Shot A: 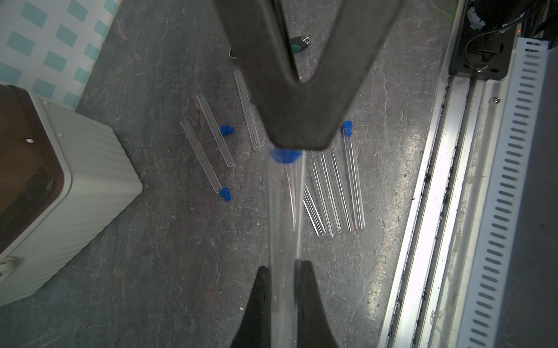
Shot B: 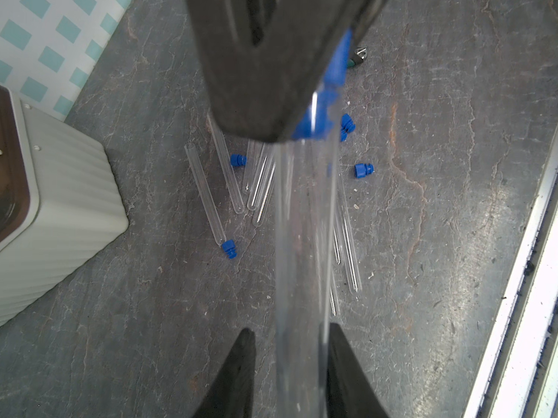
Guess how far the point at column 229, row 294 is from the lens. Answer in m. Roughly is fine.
0.32 metres.
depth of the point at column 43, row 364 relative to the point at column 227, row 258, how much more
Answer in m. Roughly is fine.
0.05 metres.
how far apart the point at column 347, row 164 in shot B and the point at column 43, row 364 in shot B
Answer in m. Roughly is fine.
0.51 metres.
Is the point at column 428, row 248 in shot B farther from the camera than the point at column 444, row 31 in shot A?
Nope.
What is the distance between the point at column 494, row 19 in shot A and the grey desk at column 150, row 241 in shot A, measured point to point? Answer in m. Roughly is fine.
0.65 metres.
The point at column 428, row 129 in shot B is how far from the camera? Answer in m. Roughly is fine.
0.29 metres.
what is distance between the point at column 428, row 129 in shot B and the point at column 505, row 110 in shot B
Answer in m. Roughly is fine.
0.08 metres.
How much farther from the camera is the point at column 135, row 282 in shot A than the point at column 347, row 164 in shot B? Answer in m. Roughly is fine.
0.05 metres.
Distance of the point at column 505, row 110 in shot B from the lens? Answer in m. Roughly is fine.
0.27 metres.
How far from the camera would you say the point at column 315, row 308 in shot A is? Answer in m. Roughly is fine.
0.07 metres.
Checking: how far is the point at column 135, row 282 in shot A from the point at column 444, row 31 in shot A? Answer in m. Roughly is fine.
0.67 metres.
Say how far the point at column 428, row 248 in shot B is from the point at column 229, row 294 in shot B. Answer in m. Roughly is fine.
0.24 metres.
